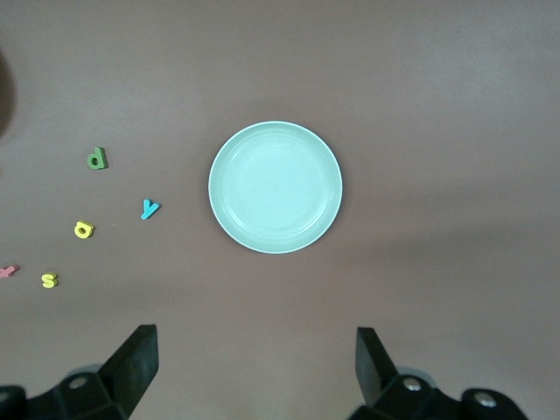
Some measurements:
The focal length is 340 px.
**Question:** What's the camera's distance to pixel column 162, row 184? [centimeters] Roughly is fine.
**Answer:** 53 centimeters

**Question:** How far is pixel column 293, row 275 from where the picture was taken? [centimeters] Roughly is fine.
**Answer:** 56 centimeters

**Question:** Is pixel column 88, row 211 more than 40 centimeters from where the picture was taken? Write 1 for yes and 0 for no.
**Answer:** 1

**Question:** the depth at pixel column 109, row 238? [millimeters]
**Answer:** 549 millimeters

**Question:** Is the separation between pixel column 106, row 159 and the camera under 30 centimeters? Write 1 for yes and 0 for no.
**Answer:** 0

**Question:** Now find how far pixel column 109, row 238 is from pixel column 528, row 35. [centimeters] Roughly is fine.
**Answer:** 70 centimeters

